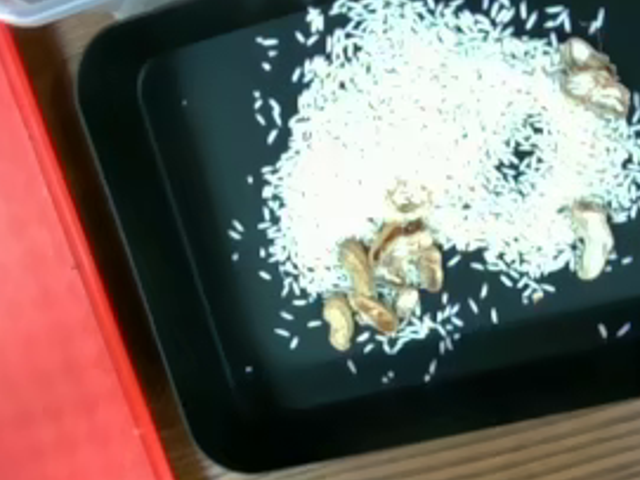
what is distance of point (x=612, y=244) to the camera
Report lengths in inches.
12.3
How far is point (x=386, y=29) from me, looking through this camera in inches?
12.2
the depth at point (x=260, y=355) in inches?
13.6
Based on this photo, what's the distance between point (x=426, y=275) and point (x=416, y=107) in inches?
2.7
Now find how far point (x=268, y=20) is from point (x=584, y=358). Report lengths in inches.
7.6
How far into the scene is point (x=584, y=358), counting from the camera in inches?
12.8
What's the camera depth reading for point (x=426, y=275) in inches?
12.8
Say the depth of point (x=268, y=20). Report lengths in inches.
12.4
